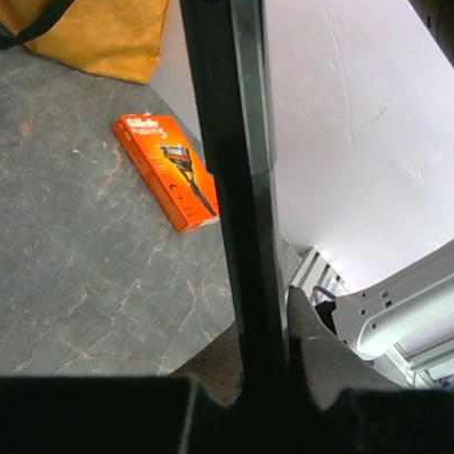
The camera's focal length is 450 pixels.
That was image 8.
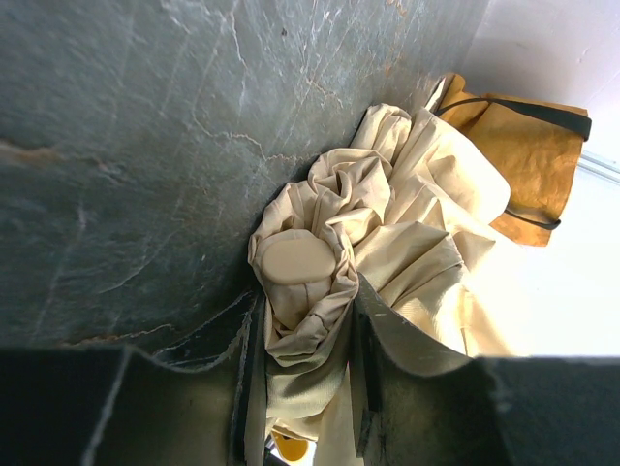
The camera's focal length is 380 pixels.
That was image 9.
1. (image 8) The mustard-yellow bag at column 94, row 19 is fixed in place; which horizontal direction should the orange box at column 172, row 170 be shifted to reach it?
left
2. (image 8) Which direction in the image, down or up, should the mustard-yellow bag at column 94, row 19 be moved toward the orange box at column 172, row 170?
down
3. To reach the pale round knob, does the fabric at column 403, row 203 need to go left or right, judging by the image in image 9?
left
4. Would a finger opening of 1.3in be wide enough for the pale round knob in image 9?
Yes.
